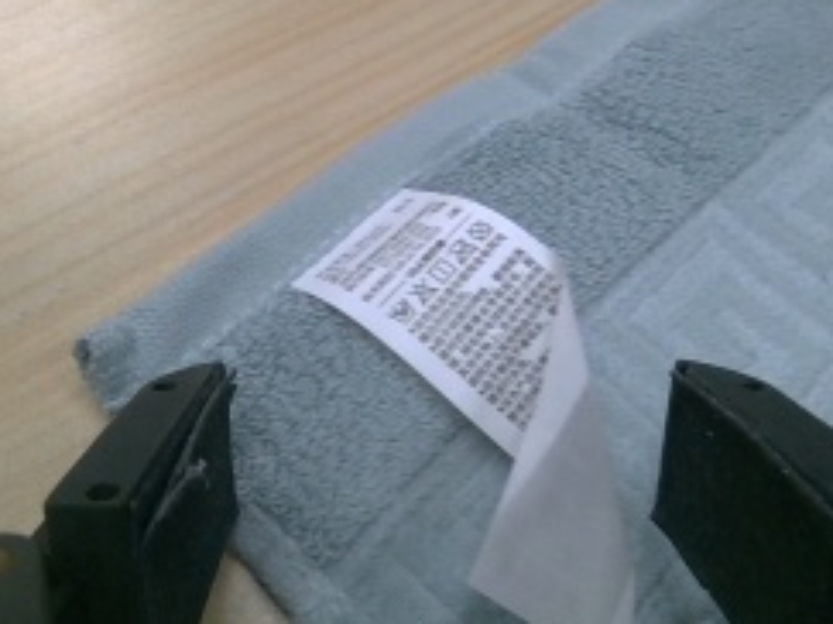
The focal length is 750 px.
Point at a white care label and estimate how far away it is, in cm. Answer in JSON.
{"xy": [440, 276], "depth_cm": 13.6}
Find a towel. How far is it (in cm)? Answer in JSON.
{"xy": [790, 145], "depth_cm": 17.0}
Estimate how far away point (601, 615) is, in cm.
11.4
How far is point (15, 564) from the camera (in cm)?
6.4
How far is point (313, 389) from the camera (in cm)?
12.3
